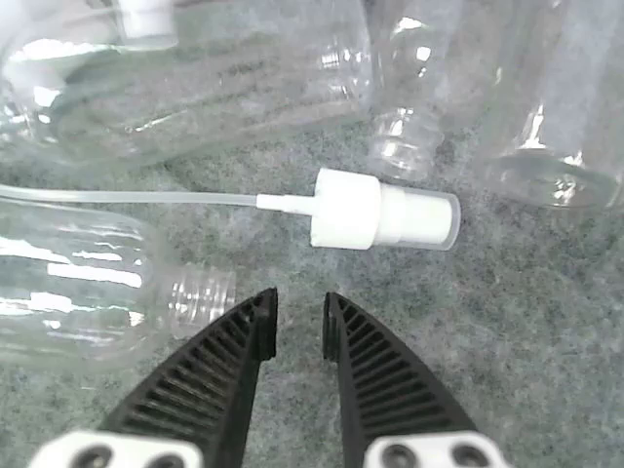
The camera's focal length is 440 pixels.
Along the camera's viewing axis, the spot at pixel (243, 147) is 14.4 centimeters out.
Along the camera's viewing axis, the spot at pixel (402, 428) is 8.3 centimeters out.
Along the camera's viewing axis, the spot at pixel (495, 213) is 14.4 centimeters out.
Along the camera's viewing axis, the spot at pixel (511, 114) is 15.0 centimeters out.
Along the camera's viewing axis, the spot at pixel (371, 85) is 14.9 centimeters out.
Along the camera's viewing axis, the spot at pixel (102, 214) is 13.9 centimeters out.
